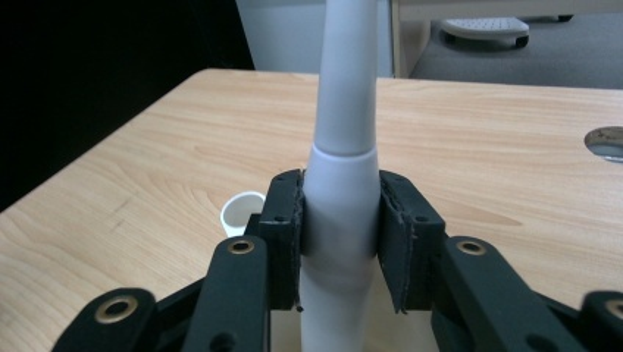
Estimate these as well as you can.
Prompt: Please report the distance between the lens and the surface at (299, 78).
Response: About 44.8 centimetres.

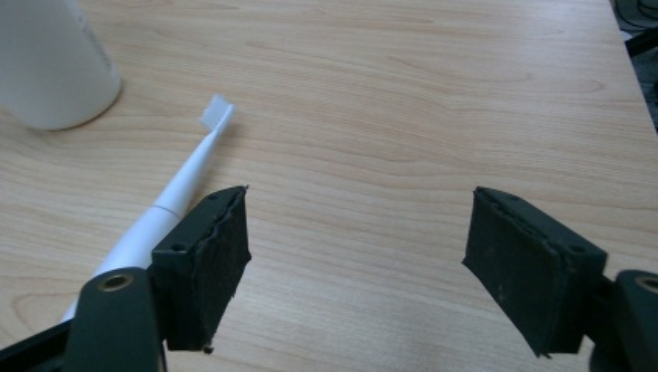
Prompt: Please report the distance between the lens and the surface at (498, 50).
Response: About 24.4 centimetres.

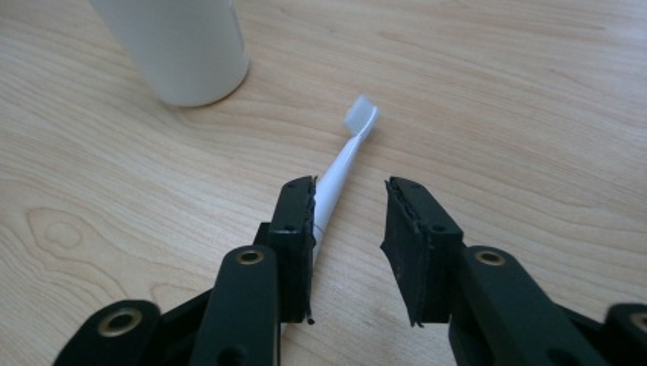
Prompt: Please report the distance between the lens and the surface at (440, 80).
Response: About 21.2 centimetres.

